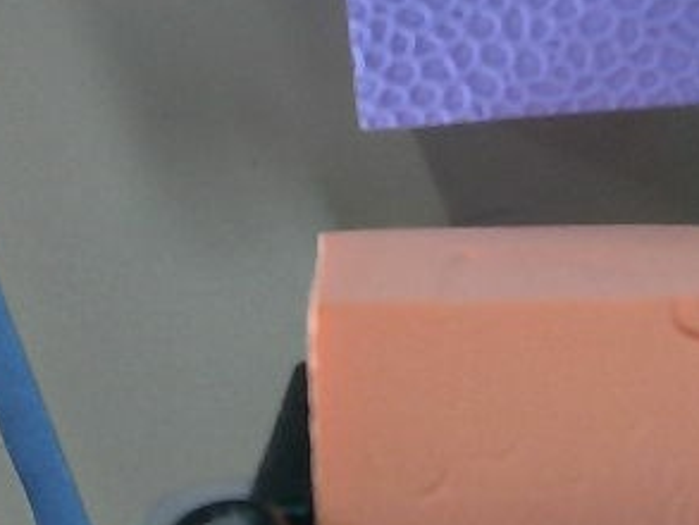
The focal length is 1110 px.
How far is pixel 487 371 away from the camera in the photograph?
0.384 feet

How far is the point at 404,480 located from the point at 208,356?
0.10 meters

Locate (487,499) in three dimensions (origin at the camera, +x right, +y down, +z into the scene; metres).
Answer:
(0.015, 0.025, 0.120)

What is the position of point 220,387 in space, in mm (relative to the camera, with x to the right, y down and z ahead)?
(-24, 24, 219)

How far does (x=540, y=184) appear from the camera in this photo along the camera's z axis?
0.21 meters

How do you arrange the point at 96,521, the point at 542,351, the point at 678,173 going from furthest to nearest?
the point at 96,521 > the point at 678,173 > the point at 542,351

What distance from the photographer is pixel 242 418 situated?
0.22 meters

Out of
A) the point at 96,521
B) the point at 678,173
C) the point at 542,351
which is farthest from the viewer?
the point at 96,521

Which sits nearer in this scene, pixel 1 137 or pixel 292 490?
pixel 292 490

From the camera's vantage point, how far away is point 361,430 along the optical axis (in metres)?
0.12

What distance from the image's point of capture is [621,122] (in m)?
0.20

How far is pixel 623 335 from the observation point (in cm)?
11.6

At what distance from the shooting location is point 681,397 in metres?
0.12

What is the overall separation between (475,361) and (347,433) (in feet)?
0.05

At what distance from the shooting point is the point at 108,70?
0.21 m

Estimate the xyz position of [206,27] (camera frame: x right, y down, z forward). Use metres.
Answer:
(-0.026, -0.043, 0.205)

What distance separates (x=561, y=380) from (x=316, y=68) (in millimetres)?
104

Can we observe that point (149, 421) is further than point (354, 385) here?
Yes

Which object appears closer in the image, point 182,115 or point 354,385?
point 354,385

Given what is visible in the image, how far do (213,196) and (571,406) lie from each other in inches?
4.31

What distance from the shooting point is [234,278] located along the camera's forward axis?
21.5 centimetres

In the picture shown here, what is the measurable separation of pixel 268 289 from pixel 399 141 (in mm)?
38

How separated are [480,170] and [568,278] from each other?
0.08m
